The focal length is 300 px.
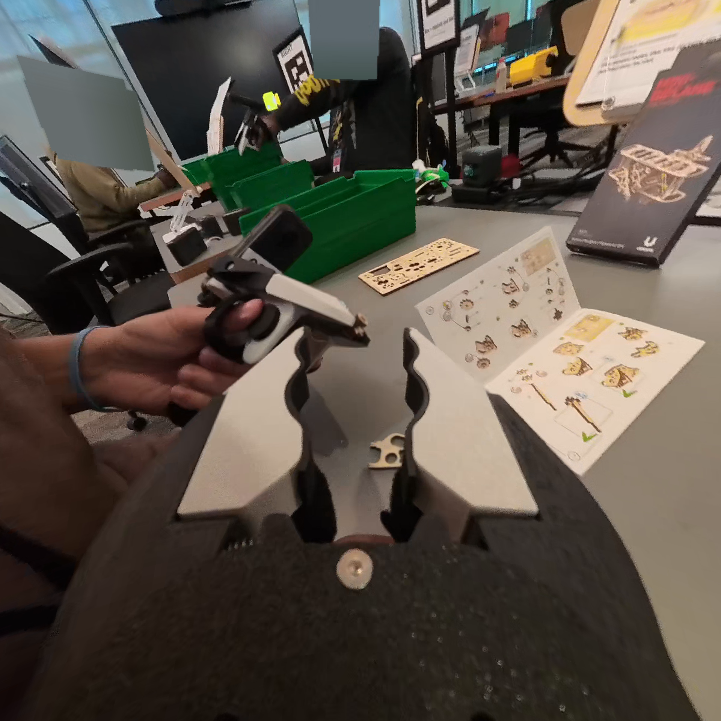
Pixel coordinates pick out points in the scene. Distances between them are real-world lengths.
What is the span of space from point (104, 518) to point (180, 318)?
0.145 metres

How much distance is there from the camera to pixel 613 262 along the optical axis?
347 mm

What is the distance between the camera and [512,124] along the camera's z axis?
7.973 ft

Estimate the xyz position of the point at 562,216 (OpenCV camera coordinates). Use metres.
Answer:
(0.313, -0.222, 0.468)

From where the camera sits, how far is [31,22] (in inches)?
122.64

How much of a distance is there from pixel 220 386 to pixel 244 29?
14.036 ft

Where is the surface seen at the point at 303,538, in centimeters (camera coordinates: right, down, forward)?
(-3.7, 11.7, 20.0)

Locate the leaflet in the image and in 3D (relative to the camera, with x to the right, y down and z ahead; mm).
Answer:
(546, 351), at (164, -8, 266)

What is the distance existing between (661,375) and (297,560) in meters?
0.289

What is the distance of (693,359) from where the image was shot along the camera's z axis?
228 millimetres

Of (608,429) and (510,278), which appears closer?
(608,429)

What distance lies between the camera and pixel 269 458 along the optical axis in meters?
0.073

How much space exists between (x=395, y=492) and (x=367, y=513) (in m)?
0.023

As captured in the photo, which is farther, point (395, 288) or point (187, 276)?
point (187, 276)

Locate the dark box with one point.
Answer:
(643, 163)

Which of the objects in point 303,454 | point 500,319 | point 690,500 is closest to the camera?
point 303,454

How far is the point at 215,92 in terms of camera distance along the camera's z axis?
9.771 feet

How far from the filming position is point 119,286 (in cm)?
242.8

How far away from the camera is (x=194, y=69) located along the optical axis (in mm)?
2848
